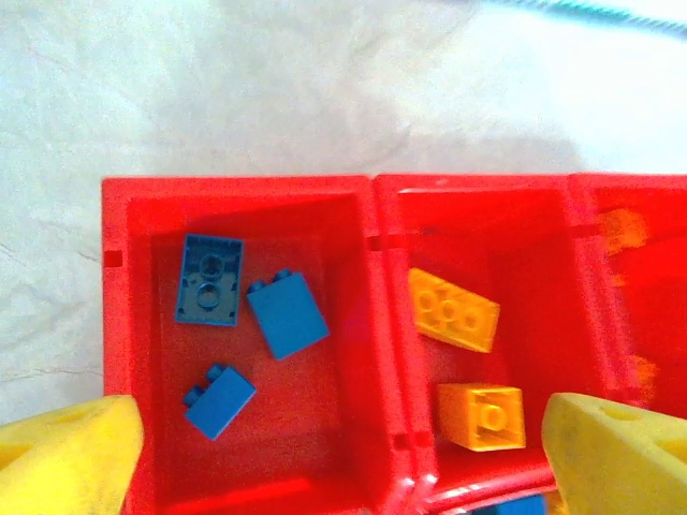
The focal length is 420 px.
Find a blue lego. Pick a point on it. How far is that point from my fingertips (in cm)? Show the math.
Where the fingertips would meet: at (340, 418), depth ~ 9.3 cm
Blue lego: at (287, 313), depth ~ 22.6 cm
Forward = object depth - fingertip depth = 22.6 - 9.3 = 13.3 cm
Right of the fingertips ~ -2.8 cm
Down from the fingertips ~ -0.6 cm
Total distance = sqrt(forward**2 + right**2 + down**2) = sqrt(13.3**2 + (-2.8)**2 + (-0.6)**2) = 13.6 cm
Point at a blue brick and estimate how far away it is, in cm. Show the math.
Location: (210, 267)
Opposite edges: (205, 323), (214, 238)
Span in the image = sqrt((214 - 205)**2 + (323 - 238)**2) = 85 px
Real span ~ 4.6 cm
Distance = focal length * real span / span in the image = 420 * 4.6 / 85 = 22.7 cm
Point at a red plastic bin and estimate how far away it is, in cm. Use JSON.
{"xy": [318, 444], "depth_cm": 24.6}
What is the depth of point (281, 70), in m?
0.29
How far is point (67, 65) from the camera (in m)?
0.26
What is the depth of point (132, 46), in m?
0.27
